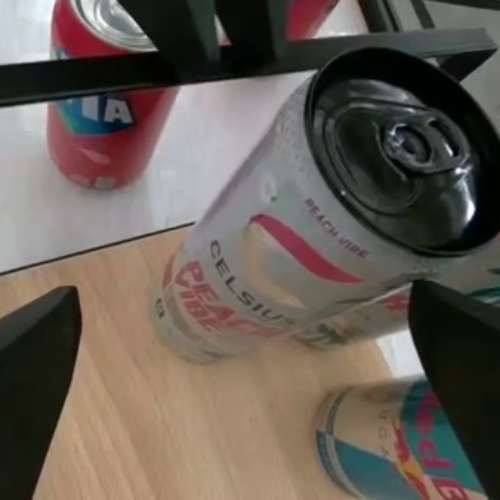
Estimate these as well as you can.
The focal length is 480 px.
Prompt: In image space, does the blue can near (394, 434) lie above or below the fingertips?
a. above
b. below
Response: b

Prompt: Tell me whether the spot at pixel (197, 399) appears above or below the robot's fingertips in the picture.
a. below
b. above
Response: a

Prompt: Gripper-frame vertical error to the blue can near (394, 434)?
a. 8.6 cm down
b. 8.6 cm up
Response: a

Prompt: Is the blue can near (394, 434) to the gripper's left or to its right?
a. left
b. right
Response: b

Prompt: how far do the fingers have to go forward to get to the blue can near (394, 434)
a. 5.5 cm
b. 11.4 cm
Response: a

